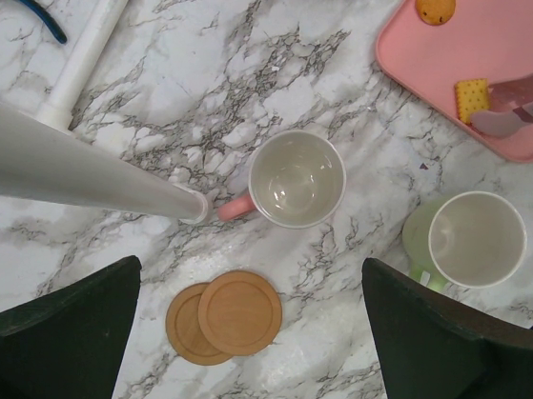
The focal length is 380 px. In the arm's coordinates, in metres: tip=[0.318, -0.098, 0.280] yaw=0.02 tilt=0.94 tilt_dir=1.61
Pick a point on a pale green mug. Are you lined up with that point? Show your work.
Pale green mug: pixel (466, 238)
Spot straight below the gripper: (270, 253)
Error right in the picture ≈ 0.201 m
Error up in the picture ≈ 0.014 m
Picture right, in the arm's axes = (cos(yaw), sin(yaw)) = (cos(0.02), sin(0.02)) = (1.000, 0.020)
Picture up, in the arm's axes = (-sin(yaw), cos(yaw)) = (-0.020, 1.000)
Move = error right · picture right + error up · picture up = 0.201 · (1.000, 0.020) + 0.014 · (-0.020, 1.000) = (0.201, 0.018) m
New position = tip + move = (0.318, -0.098) + (0.201, 0.018) = (0.519, -0.080) m
Distance to move = √(0.201² + 0.018²) = 0.202 m
Lined up (within 0.02 m)? 0.202 ≥ 0.02, so no
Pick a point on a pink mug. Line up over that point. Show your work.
Pink mug: pixel (297, 171)
Spot straight below the gripper: (270, 253)
Error right in the picture ≈ 0.030 m
Error up in the picture ≈ 0.086 m
Picture right, in the arm's axes = (cos(yaw), sin(yaw)) = (cos(0.02), sin(0.02)) = (1.000, 0.020)
Picture up, in the arm's axes = (-sin(yaw), cos(yaw)) = (-0.020, 1.000)
Move = error right · picture right + error up · picture up = 0.030 · (1.000, 0.020) + 0.086 · (-0.020, 1.000) = (0.028, 0.087) m
New position = tip + move = (0.318, -0.098) + (0.028, 0.087) = (0.346, -0.011) m
Distance to move = √(0.028² + 0.087²) = 0.091 m
Lined up before moving (within 0.02 m)? 0.091 ≥ 0.02, so no
